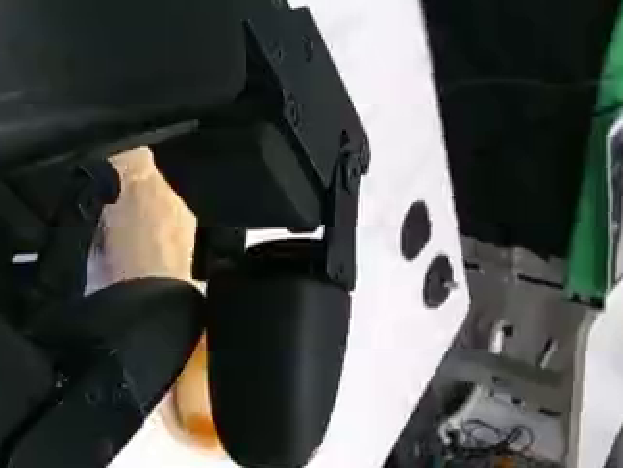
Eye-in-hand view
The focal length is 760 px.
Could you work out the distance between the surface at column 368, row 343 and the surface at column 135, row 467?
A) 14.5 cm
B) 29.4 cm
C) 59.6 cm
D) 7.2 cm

B

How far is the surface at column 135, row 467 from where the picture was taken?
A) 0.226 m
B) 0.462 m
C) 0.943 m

B

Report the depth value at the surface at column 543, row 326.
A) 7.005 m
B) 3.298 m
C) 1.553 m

B

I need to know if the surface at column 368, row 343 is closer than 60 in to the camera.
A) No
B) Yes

B

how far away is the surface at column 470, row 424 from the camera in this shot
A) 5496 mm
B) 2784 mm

B

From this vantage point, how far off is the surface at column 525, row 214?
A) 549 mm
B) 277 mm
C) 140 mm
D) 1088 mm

D

